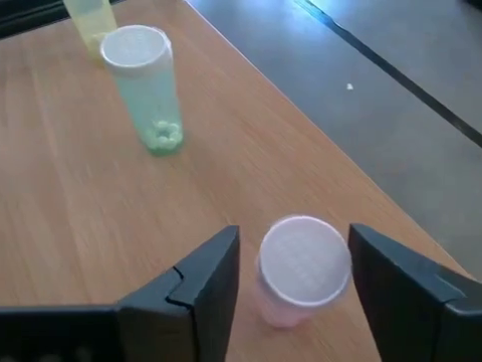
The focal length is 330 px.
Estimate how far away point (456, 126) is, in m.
1.542
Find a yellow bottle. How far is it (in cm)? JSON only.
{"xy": [95, 24], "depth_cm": 19.3}
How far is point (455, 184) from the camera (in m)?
1.366
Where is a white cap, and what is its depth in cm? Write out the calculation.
Pixel: (136, 45)
Endpoints: (102, 56), (169, 45)
Span in pixels = √((169 − 102)² + (56 − 45)²) = 68 px
True span ≈ 2.7 cm
Depth = focal length × true span / span in pixels = 330 × 2.7 / 68 = 13.1 cm
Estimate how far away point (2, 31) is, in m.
0.418
